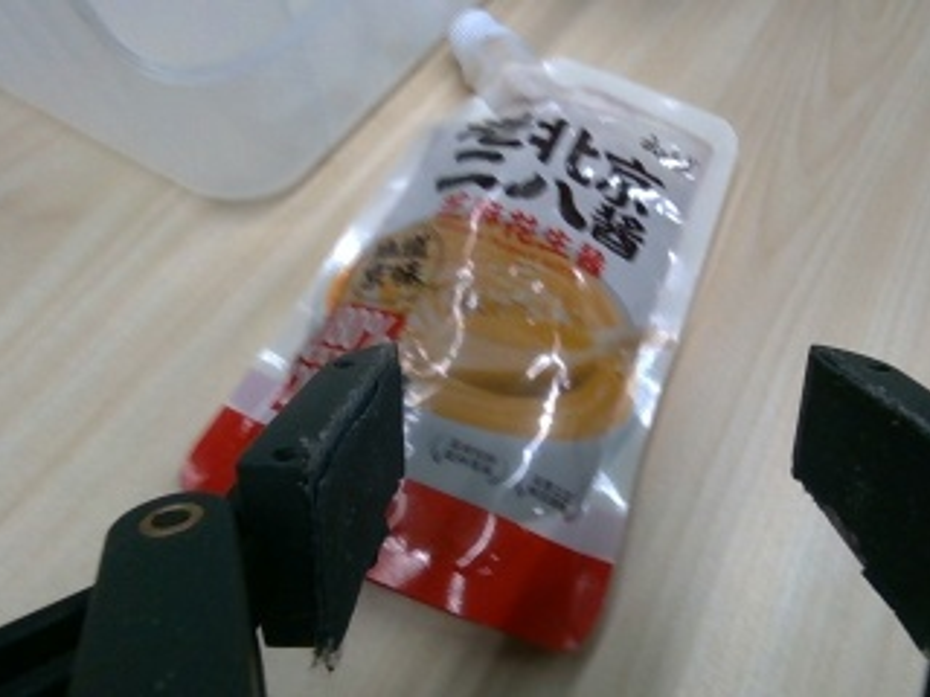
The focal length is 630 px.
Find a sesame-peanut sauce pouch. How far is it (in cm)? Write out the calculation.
Position in the image: (512, 265)
Opposite edges: (332, 253), (658, 399)
Size in the image = √((658 − 332)² + (399 − 253)²) = 357 px
Real size ≈ 9.1 cm
Depth = focal length × real size ÷ size in the image = 630 × 9.1 ÷ 357 = 16.1 cm
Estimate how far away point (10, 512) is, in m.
0.133
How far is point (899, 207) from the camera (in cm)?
20.3
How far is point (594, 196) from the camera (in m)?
0.169
